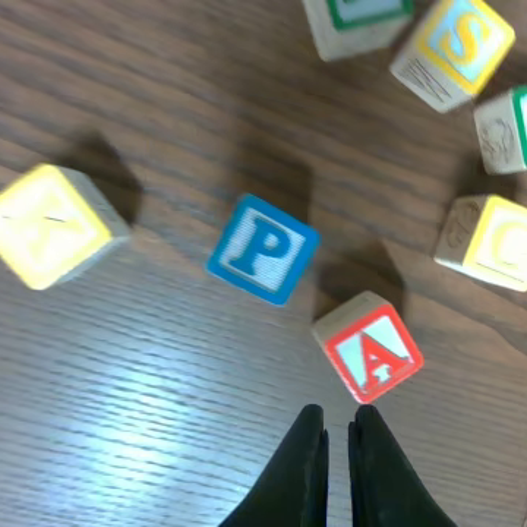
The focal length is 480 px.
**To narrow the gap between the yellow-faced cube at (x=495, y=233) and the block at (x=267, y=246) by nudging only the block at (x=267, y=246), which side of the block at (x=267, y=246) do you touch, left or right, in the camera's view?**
Left.

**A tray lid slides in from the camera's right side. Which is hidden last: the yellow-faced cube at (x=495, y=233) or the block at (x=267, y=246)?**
The block.

